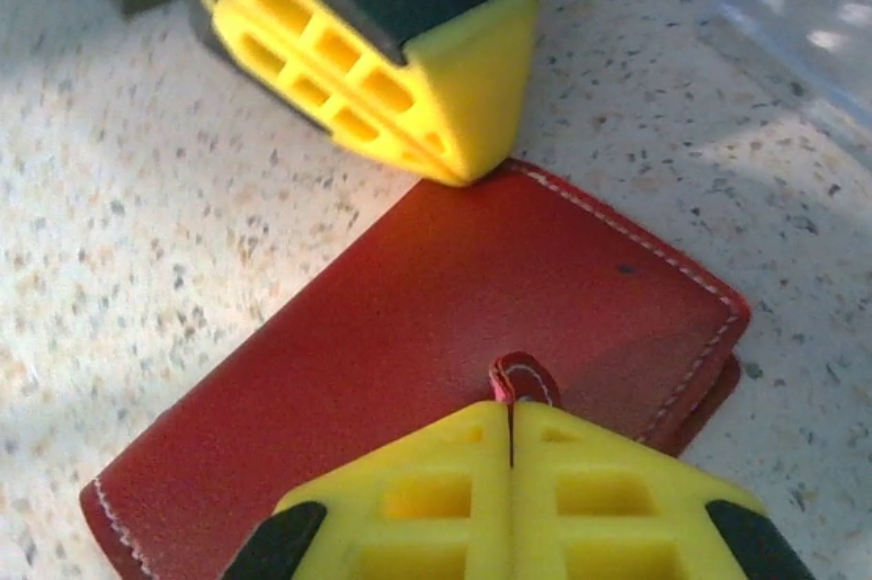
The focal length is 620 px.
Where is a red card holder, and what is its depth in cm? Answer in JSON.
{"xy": [513, 262], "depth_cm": 12.9}
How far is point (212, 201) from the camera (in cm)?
15.3
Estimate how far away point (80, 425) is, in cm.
13.1
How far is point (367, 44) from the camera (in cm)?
10.6
